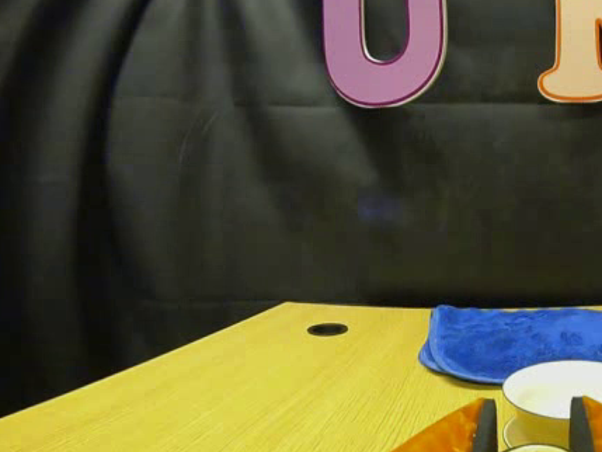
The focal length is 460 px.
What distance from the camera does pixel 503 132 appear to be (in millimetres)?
572

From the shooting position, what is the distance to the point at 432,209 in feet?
2.121

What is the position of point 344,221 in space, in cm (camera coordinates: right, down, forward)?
(6.9, -0.9, 71.4)

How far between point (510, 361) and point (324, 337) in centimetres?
25.0

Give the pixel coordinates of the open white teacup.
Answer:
[574, 388]

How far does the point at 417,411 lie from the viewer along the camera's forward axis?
1.062 feet

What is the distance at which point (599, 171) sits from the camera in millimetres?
518

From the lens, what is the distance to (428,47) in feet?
1.777

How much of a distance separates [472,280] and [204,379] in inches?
17.22

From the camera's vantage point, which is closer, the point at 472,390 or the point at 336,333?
the point at 472,390

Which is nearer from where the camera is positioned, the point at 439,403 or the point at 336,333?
the point at 439,403

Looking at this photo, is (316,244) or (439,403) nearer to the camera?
(439,403)

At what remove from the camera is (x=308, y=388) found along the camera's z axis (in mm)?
393

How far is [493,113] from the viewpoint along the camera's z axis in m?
0.574

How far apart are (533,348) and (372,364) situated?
0.541 feet

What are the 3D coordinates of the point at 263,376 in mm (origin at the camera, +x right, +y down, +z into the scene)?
(-50, 158, 422)

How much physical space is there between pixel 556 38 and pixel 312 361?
0.570 metres

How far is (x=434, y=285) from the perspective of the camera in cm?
67.5
